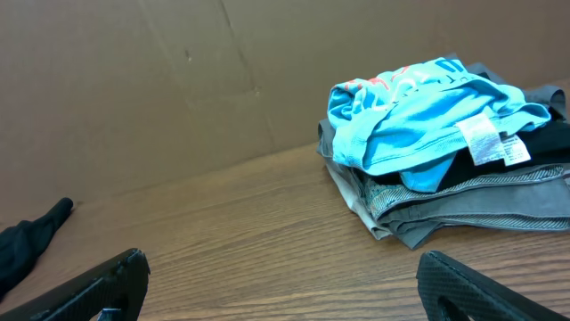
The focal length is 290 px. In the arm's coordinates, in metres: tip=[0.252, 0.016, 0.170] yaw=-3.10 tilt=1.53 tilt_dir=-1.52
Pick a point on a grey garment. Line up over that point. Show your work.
Grey garment: at (521, 208)
Where the gripper would land: below the image
Gap right in the image: about 0.193 m
Gap up in the image: about 0.160 m
Image right, in the arm's axes = (cos(yaw), sin(yaw)) = (cos(-3.10), sin(-3.10)) = (-0.999, -0.042)
Image up, in the arm's axes = (-sin(yaw), cos(yaw)) = (0.042, -0.999)
Move = gap right * image right + gap up * image up = 0.193 * (-0.999, -0.042) + 0.160 * (0.042, -0.999) = (-0.186, -0.168) m
Goal = tip + move = (0.252, 0.016) + (-0.186, -0.168) = (0.066, -0.152) m
Length of the move = sqrt((-0.186)^2 + (-0.168)^2) = 0.251 m
Lined up before the move (within 0.02 m)? 0.251 >= 0.02, so no
